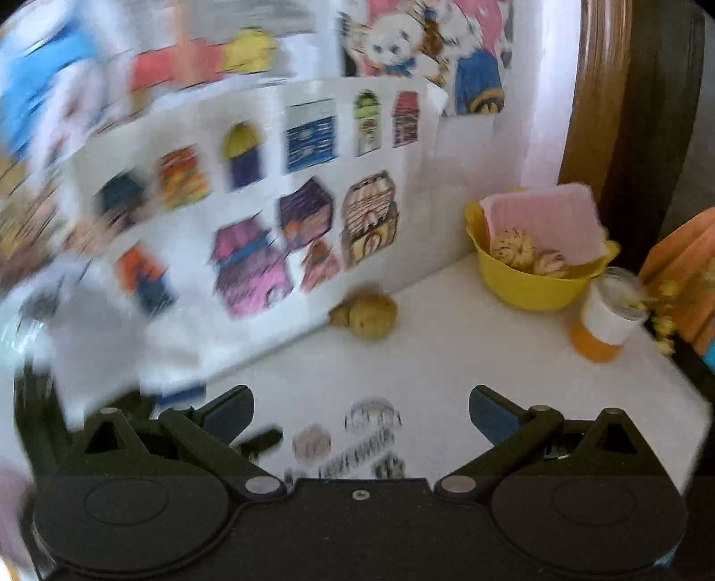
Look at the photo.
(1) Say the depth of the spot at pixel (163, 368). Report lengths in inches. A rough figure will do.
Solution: Around 12in
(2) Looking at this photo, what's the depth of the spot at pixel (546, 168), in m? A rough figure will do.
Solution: Around 0.45m
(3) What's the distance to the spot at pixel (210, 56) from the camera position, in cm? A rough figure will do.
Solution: Around 17cm
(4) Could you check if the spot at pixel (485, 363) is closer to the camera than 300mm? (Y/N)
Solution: N
